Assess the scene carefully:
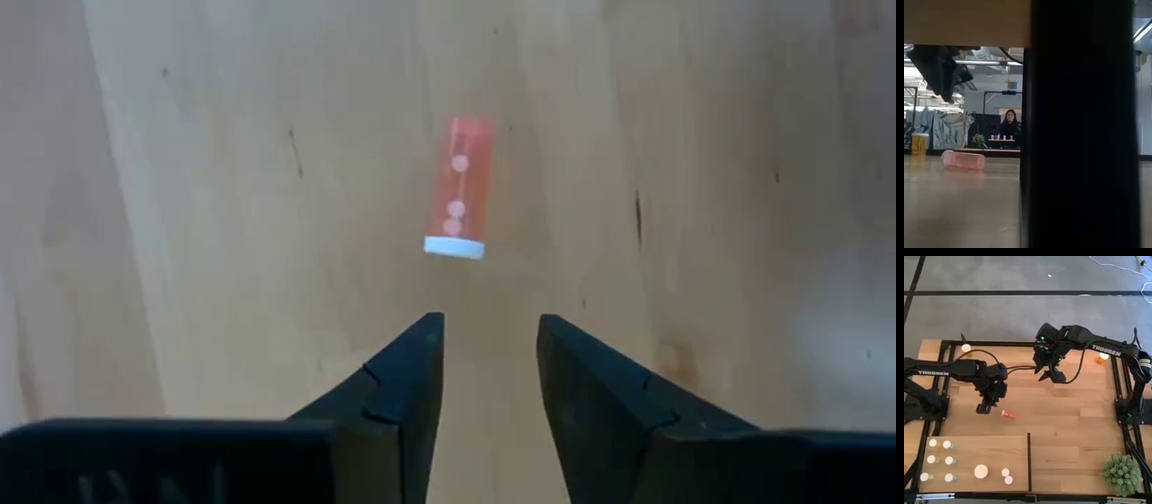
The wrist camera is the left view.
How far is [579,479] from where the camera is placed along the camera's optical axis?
3.25 inches

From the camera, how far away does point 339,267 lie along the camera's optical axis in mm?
208

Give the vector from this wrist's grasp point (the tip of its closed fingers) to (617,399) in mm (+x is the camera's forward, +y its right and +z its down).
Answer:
(-44, 14, 2)

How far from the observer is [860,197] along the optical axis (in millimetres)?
257

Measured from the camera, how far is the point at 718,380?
24.3 cm

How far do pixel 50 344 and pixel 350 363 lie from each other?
124 millimetres

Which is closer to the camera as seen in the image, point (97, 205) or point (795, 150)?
point (97, 205)

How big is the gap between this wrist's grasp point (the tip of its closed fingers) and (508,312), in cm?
11.4

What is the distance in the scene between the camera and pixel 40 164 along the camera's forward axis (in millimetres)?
186

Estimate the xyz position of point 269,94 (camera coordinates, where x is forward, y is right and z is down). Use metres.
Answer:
(0.201, -0.081, -0.072)

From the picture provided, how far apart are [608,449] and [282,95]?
19.5cm

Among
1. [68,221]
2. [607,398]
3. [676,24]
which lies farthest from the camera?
[676,24]

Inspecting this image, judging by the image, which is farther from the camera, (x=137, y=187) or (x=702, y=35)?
(x=702, y=35)

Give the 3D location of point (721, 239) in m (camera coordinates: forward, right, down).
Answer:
(0.242, 0.145, -0.008)

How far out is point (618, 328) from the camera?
9.15 inches

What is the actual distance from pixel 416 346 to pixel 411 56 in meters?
0.168

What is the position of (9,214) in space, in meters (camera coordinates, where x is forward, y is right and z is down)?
(0.185, -0.182, -0.017)

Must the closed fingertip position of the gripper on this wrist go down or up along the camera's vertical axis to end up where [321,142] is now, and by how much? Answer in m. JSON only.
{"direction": "up", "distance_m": 0.070}

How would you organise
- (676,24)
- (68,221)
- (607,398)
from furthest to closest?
(676,24) → (68,221) → (607,398)

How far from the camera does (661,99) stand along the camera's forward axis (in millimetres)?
234

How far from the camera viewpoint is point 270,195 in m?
0.202

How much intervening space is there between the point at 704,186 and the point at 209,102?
0.806ft

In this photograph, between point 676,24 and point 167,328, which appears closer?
point 167,328

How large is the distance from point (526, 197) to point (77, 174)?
0.647 feet

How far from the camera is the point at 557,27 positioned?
8.78 inches

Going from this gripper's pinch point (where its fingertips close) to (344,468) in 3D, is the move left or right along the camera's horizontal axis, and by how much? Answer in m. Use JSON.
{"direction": "left", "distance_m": 0.019}

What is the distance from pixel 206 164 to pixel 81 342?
9.2 cm
